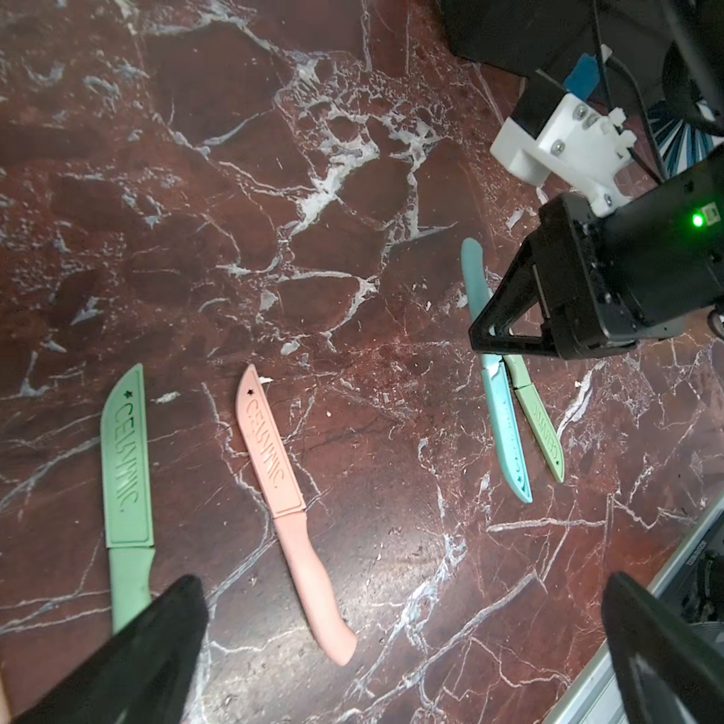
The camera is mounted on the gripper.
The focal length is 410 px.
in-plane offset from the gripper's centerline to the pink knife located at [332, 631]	4.0 cm left; 14.7 cm down
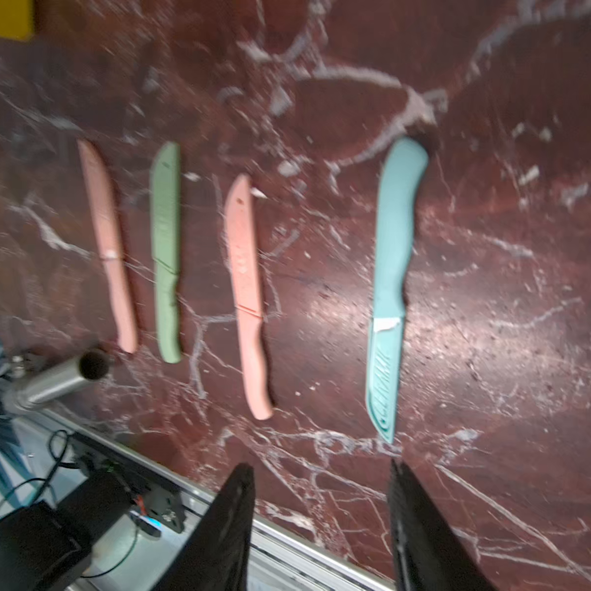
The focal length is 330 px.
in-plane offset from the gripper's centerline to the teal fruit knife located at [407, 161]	3.9 cm right; 6.9 cm up
